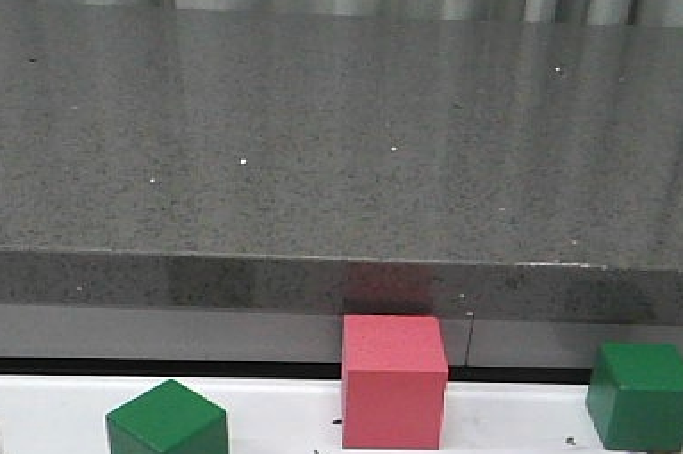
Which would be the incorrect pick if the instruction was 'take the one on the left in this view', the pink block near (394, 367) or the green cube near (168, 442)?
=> the pink block
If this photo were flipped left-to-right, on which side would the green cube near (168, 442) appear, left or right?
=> right
